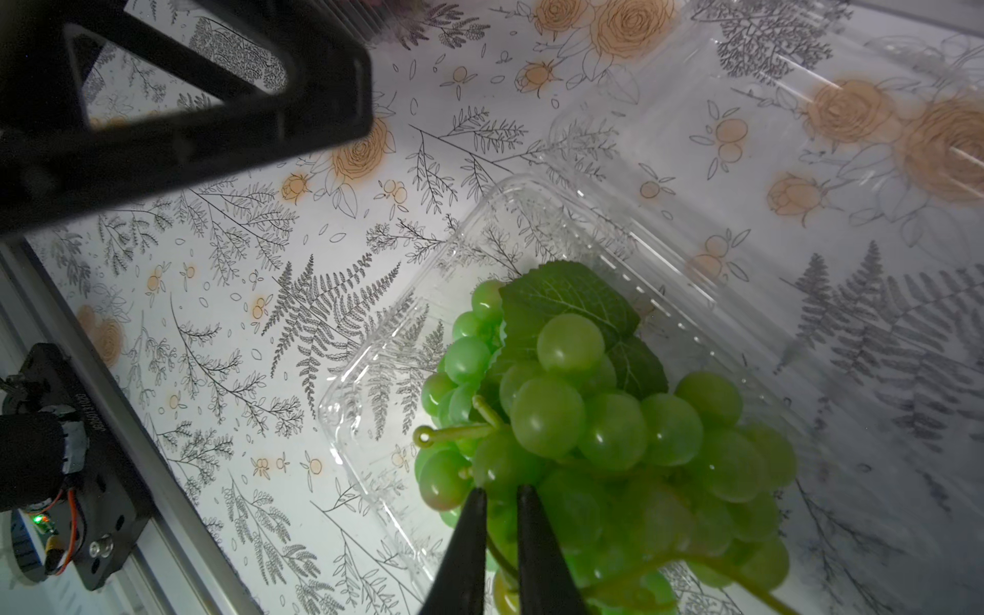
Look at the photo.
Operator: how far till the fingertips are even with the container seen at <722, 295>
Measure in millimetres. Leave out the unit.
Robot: 77
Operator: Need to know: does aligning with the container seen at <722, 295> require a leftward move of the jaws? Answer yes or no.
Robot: no
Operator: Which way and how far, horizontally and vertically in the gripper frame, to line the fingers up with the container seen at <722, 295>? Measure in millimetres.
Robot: 99 right, 25 up
